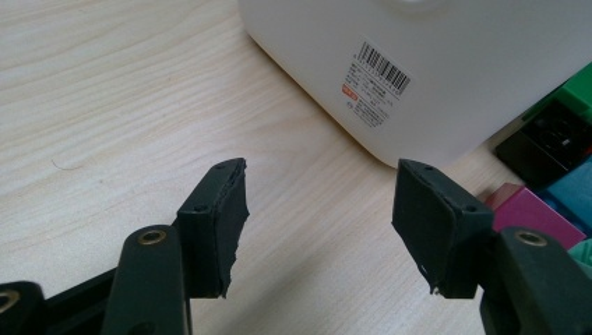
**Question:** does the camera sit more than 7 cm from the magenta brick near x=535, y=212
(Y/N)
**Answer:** Y

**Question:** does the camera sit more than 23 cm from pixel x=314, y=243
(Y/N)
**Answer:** N

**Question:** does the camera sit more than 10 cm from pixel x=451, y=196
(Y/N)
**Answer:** N

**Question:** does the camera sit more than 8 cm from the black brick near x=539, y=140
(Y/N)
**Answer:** Y

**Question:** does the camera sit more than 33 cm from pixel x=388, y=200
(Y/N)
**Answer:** N

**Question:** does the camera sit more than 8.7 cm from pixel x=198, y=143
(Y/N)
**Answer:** Y

